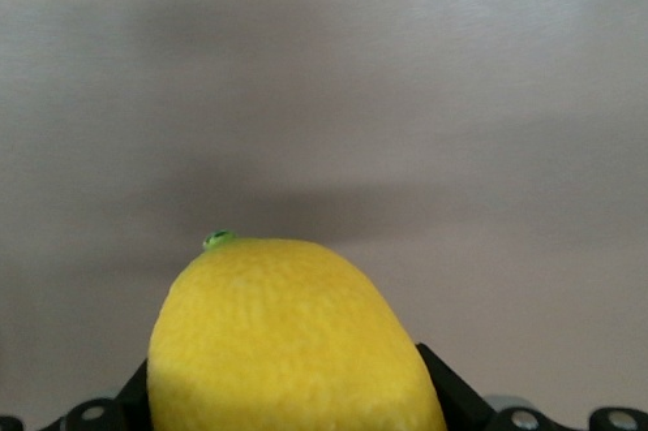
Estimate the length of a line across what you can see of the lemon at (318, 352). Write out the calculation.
Real size ≈ 6.3 cm
Edge pixels: (149, 352), (416, 352)
Size in pixels = 416 - 149 = 267 px
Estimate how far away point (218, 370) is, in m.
0.103
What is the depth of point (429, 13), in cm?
23.0
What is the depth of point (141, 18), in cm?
23.8
